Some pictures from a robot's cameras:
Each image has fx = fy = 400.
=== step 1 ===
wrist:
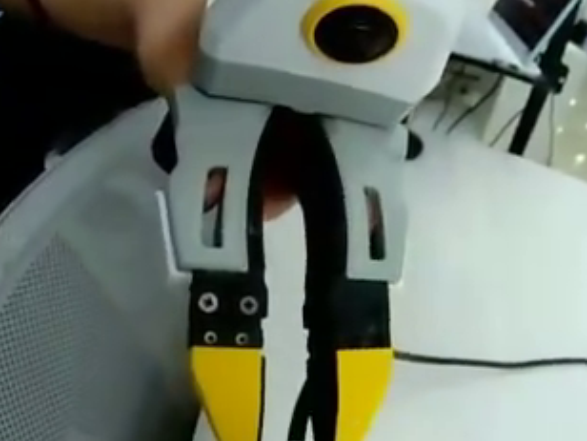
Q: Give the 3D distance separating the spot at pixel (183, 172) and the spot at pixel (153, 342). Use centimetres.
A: 20.1cm.
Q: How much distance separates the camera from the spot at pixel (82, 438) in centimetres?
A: 20.9cm.
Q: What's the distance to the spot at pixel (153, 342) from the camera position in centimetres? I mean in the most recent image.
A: 27.9cm.
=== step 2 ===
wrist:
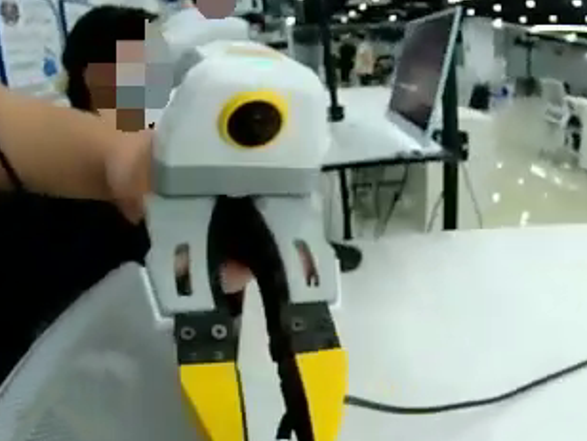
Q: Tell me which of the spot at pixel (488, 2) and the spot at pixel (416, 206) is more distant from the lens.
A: The spot at pixel (488, 2).
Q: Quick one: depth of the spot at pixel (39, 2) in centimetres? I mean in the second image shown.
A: 174.4cm.
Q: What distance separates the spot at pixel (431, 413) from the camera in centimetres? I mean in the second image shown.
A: 32.7cm.
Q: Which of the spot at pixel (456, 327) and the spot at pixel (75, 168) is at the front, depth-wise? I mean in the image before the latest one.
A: The spot at pixel (75, 168).
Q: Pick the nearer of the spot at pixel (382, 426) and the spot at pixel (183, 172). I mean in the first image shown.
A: The spot at pixel (183, 172).
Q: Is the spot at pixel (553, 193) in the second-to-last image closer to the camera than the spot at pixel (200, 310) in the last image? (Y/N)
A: N.
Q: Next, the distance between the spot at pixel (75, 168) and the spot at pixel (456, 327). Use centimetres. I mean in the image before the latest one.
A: 34.1cm.
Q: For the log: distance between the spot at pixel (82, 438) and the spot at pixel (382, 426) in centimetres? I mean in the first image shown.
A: 21.8cm.
